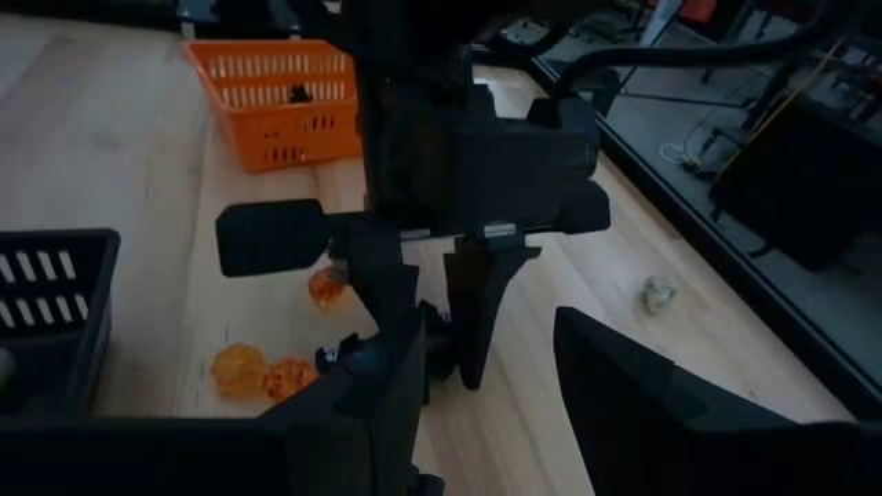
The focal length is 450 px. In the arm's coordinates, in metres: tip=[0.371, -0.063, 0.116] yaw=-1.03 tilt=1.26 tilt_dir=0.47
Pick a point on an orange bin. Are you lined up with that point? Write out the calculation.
Orange bin: at (283, 132)
Spot straight below the gripper: below the image
Gap right in the image ≈ -0.113 m
Gap up in the image ≈ 0.226 m
Image right, in the arm's axes = (cos(yaw), sin(yaw)) = (cos(-1.03), sin(-1.03)) = (0.515, -0.857)
Image up, in the arm's axes = (-sin(yaw), cos(yaw)) = (0.857, 0.515)
Move = gap right × image right + gap up × image up = -0.113 × (0.515, -0.857) + 0.226 × (0.857, 0.515) = (0.135, 0.213) m
Goal = tip + move = (0.371, -0.063) + (0.135, 0.213) = (0.506, 0.150) m
Distance to move = √(0.135² + 0.213²) = 0.252 m
Lined up (within 0.02 m)? 0.252 ≥ 0.02, so no
